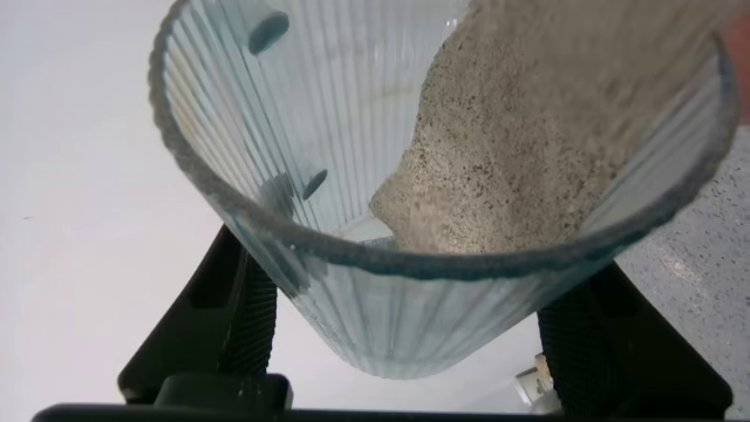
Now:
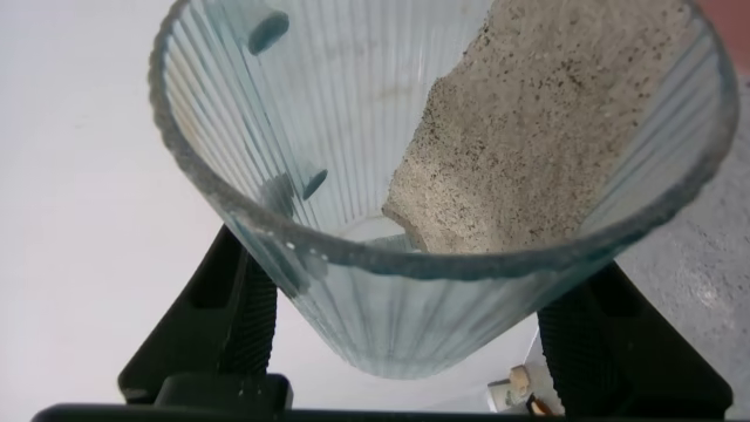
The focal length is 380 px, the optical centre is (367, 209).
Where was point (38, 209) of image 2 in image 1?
[16, 302]
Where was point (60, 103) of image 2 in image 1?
[16, 199]
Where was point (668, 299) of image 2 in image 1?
[650, 275]
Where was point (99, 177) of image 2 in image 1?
[71, 260]
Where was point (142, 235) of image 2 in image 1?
[127, 305]
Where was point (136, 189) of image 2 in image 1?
[111, 263]
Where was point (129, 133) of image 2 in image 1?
[91, 213]
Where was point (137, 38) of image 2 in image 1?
[78, 124]
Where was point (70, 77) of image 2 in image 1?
[21, 173]
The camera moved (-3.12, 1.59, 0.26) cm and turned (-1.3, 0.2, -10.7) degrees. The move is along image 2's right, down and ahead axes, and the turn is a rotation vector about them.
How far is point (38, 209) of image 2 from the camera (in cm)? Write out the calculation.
In image 1: (16, 302)
Lens distortion: small
Corrected for the turn = (16, 302) rotated by (1.3, -0.2, 10.7) degrees = (4, 227)
Disparity in x = 4 - 38 = -34 px
Pixels from centre = 4 - 367 = -363 px
Depth = (focal length * move right - pixels from centre * move ahead) / disparity = (380 * (-3.12) - (-363) * 0.26) / (-34) = (-1185.6 - (-94.38)) / (-34) = -1091.22 / (-34) = 32.1 cm
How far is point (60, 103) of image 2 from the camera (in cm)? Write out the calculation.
In image 1: (16, 199)
Lens distortion: small
Corrected for the turn = (16, 199) rotated by (1.3, -0.2, 10.7) degrees = (21, 125)
Disparity in x = 21 - 60 = -39 px
Pixels from centre = 21 - 367 = -346 px
Depth = (focal length * move right - pixels from centre * move ahead) / disparity = (380 * (-3.12) - (-346) * 0.26) / (-39) = (-1185.6 - (-89.96)) / (-39) = -1095.64 / (-39) = 28.1 cm
